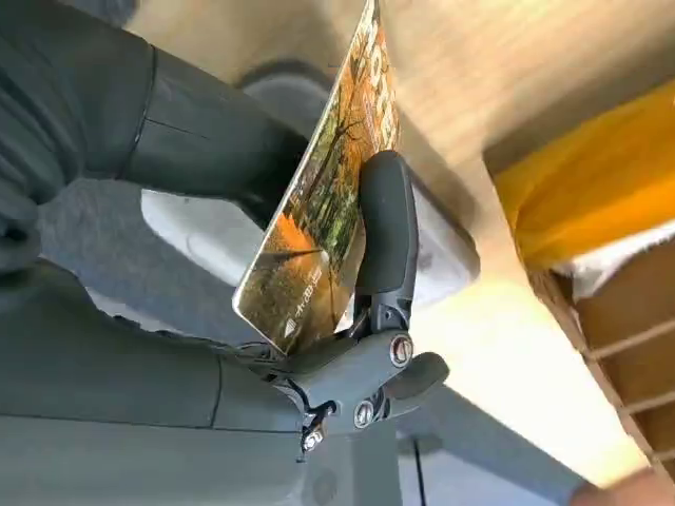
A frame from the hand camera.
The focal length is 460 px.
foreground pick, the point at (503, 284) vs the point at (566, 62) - the point at (566, 62)
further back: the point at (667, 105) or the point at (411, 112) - the point at (411, 112)
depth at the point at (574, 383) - 13.1 inches
